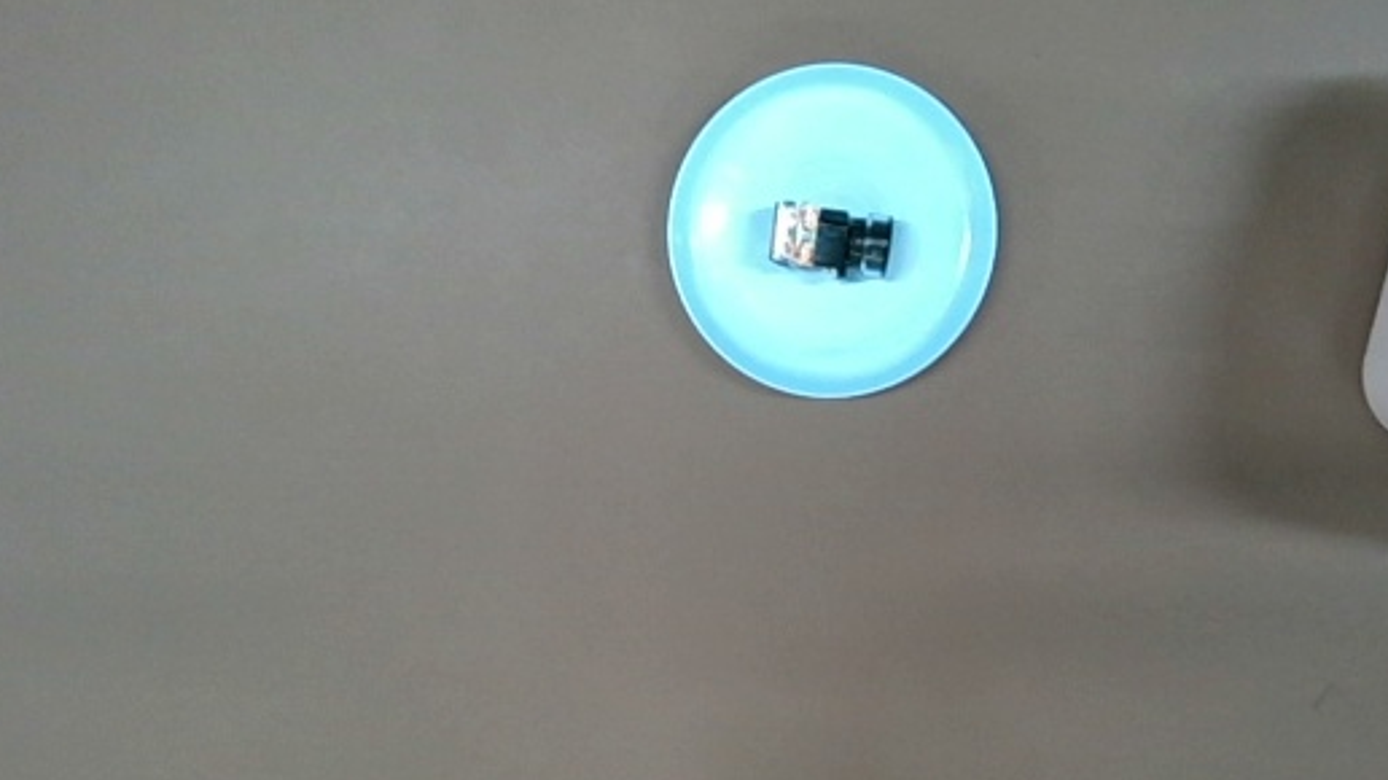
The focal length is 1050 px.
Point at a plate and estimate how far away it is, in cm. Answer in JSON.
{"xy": [716, 313], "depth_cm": 60.8}
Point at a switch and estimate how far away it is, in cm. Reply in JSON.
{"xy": [829, 238], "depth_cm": 57.6}
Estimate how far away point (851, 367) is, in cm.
61.0
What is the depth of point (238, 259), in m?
0.626
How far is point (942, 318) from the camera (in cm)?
60.1
